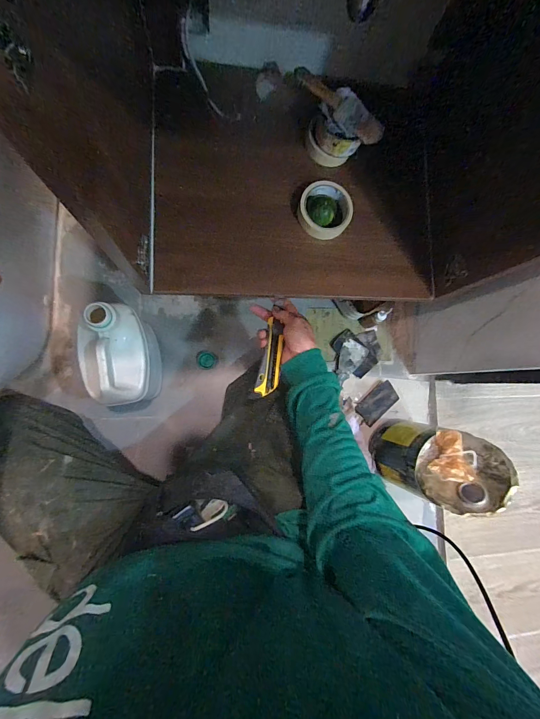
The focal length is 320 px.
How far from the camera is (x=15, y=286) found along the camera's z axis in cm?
56.9

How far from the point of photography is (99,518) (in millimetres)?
472

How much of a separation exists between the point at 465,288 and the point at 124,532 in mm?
780

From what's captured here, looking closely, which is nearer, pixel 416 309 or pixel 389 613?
pixel 389 613

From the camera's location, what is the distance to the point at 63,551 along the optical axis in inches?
17.25

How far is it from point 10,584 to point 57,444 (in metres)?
0.381

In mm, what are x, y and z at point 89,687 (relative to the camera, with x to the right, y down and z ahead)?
(-139, 254, 244)

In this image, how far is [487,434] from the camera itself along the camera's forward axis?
2.940 feet

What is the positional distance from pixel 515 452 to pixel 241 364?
2.691ft

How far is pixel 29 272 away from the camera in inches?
24.37

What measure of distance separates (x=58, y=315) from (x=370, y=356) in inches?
30.19

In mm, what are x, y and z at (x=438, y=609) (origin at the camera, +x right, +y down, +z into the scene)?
(136, 202, 255)

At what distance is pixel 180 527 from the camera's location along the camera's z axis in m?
0.408

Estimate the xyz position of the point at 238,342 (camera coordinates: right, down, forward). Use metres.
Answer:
(-0.077, -0.043, 0.780)

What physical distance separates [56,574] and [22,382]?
427 millimetres

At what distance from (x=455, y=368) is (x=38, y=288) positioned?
0.913m

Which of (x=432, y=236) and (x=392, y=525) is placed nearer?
(x=392, y=525)

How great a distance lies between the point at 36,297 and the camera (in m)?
0.652

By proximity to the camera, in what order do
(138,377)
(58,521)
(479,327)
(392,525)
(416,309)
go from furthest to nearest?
(416,309), (479,327), (138,377), (58,521), (392,525)

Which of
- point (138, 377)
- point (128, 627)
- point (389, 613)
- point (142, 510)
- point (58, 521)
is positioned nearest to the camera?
point (389, 613)

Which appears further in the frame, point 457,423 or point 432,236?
point 457,423

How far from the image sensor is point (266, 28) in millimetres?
528

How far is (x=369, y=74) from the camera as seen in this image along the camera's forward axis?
0.528 m
